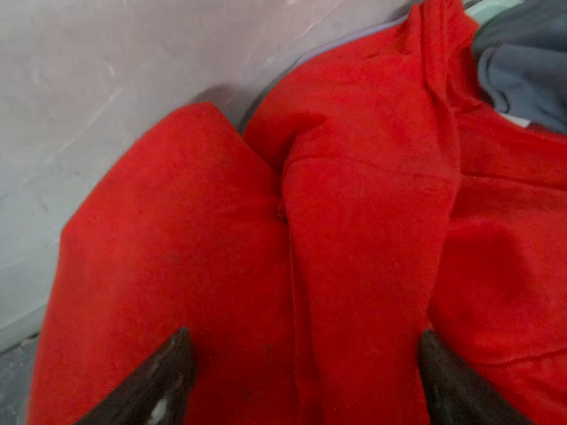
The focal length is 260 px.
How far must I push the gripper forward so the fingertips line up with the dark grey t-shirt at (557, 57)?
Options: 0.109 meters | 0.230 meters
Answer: 0.109 meters
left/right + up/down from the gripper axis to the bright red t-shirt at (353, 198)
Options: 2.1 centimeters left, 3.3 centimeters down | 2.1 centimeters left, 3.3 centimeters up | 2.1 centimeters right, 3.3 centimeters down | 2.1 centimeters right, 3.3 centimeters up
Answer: 2.1 centimeters right, 3.3 centimeters up
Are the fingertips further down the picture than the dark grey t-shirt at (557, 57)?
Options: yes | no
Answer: yes
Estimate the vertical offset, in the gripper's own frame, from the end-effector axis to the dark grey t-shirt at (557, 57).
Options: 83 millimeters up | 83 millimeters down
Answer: 83 millimeters up
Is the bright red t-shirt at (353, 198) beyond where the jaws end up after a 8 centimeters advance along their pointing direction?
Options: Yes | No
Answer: No
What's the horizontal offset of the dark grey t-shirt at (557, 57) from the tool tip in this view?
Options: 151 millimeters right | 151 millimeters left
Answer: 151 millimeters right
